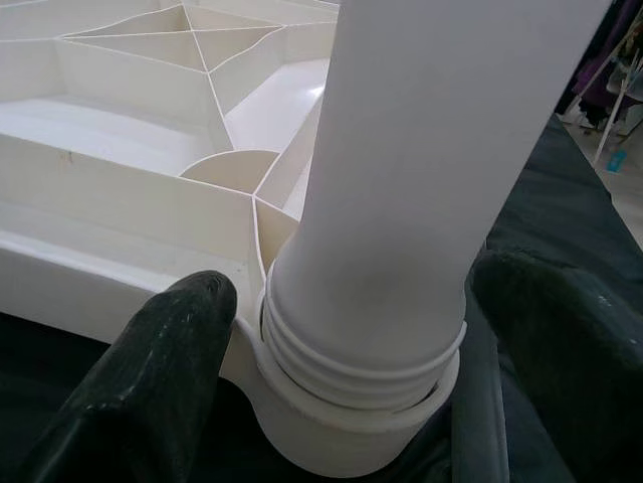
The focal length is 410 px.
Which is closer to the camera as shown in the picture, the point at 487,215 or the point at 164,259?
the point at 487,215

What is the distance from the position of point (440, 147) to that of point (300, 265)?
0.040 metres

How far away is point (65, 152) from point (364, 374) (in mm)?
125

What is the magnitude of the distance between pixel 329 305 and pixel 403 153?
0.117 feet

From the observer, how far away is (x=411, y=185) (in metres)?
0.074

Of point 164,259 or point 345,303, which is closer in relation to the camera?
point 345,303

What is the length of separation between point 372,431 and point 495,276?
0.164ft

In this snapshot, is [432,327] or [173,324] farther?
[432,327]

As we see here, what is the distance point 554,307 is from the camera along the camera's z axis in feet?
0.243

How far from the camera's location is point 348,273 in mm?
89

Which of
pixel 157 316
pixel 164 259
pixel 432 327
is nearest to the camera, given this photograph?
pixel 157 316

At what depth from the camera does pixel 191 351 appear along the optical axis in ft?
0.230

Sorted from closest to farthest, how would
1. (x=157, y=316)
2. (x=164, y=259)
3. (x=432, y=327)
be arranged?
(x=157, y=316), (x=432, y=327), (x=164, y=259)

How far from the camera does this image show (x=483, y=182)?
75mm

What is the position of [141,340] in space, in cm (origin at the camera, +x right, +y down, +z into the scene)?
(-2.8, 1.6, 6.3)

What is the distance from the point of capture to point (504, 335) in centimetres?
8.7

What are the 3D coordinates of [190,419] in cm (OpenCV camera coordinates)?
(-2.2, 3.1, 6.7)

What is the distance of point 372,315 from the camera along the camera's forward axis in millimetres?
88

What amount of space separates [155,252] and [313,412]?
9.8cm

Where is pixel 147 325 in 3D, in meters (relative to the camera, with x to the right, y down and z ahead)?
(-0.028, 0.015, 0.066)

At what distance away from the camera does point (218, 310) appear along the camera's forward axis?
8.3 cm

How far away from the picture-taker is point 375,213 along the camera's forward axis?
3.08 inches

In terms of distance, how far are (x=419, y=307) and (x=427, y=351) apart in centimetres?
1.1
